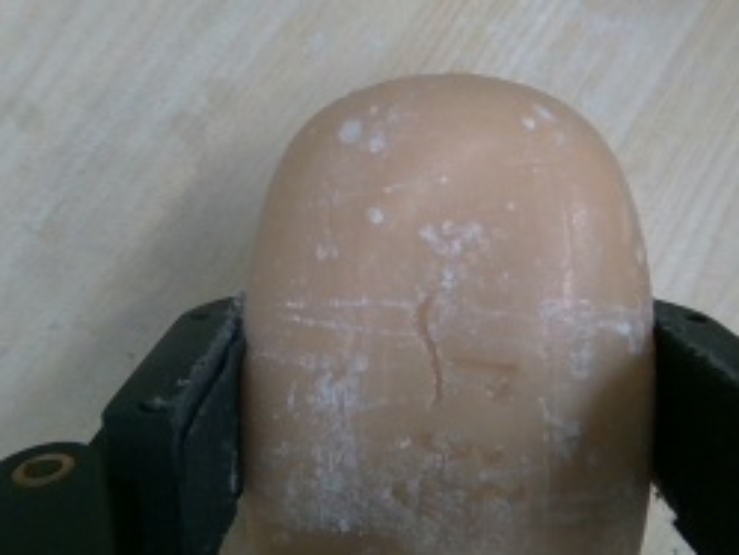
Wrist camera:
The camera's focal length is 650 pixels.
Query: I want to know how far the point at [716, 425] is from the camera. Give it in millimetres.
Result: About 75 mm
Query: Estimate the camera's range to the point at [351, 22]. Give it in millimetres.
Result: About 150 mm
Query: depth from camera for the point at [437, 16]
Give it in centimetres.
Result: About 15.4 cm
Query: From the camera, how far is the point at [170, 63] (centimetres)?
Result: About 14.0 cm
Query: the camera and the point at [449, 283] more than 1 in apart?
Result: Yep
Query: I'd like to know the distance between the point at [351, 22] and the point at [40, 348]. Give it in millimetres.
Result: About 97 mm
